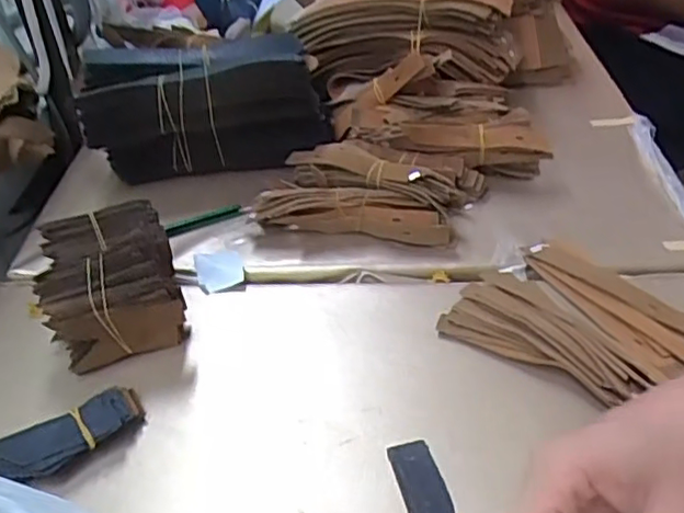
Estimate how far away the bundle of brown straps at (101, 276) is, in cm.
46.1
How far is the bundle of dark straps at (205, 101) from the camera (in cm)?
59.8
